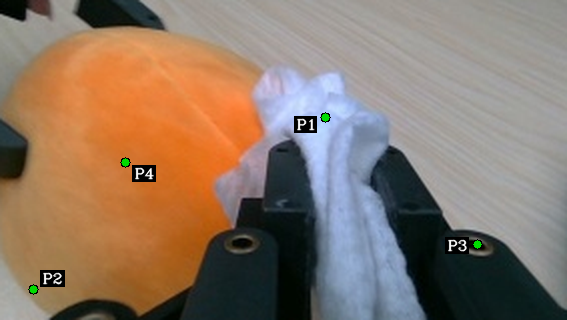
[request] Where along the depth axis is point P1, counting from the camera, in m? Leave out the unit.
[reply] 0.102
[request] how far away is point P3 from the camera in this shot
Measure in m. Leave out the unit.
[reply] 0.069
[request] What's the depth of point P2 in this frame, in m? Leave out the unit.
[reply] 0.123
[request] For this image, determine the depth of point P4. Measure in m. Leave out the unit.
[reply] 0.103
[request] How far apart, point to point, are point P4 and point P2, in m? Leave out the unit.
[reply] 0.052
